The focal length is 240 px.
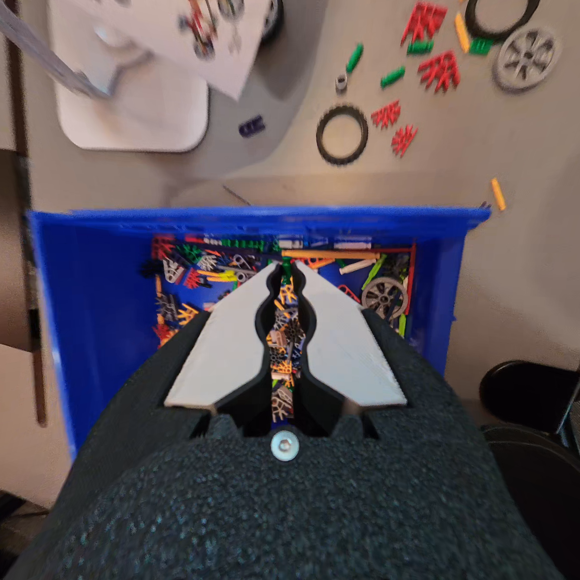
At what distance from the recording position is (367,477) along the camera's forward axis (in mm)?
47

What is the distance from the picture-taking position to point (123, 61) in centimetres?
22.9

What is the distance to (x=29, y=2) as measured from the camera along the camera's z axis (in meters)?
0.243

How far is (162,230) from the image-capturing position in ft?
0.661

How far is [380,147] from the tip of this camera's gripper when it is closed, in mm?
143

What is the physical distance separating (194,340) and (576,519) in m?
0.254

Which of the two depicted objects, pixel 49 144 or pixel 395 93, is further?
pixel 49 144

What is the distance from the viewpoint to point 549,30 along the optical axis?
0.169 metres

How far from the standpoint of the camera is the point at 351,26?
196mm

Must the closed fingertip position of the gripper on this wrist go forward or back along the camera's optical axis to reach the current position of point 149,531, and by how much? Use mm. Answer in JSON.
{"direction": "back", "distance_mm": 111}

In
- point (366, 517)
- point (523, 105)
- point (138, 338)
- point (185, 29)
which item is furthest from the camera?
point (138, 338)

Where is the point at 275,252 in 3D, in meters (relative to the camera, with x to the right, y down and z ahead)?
(-0.014, -0.036, 0.233)

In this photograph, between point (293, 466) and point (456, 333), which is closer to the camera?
point (293, 466)

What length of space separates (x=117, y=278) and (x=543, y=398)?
15.62 inches

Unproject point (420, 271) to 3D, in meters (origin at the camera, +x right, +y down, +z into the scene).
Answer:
(0.107, -0.015, 0.198)

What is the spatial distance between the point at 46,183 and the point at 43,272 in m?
0.185

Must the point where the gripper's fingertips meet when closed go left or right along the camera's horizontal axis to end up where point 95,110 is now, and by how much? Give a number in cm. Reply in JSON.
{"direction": "left", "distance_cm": 19.9}

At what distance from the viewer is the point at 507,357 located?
21.8 cm

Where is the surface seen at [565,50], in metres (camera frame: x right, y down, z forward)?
(0.196, -0.171, 0.174)

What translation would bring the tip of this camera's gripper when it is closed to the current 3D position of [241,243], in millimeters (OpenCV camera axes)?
(-46, -28, 75)

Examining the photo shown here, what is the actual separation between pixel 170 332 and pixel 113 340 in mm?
57

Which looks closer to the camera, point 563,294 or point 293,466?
point 293,466

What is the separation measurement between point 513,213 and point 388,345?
0.206 metres

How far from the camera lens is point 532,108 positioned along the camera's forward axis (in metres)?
0.183

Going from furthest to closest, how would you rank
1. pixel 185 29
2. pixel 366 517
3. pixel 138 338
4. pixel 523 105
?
pixel 138 338 → pixel 523 105 → pixel 185 29 → pixel 366 517

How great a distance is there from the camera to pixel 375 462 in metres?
0.049

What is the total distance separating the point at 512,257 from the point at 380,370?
8.36 inches
